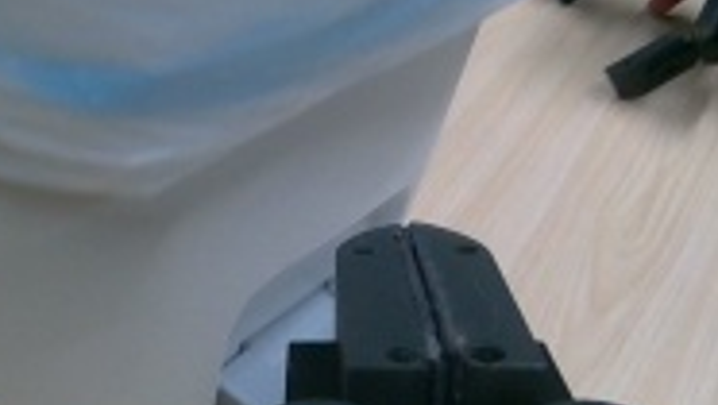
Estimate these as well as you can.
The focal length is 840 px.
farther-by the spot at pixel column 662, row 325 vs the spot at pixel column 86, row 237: 159mm
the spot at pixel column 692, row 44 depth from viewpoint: 419mm
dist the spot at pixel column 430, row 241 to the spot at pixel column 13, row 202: 88mm
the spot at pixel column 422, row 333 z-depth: 89mm
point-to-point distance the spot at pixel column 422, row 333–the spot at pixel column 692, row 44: 376mm
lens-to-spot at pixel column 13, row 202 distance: 163mm
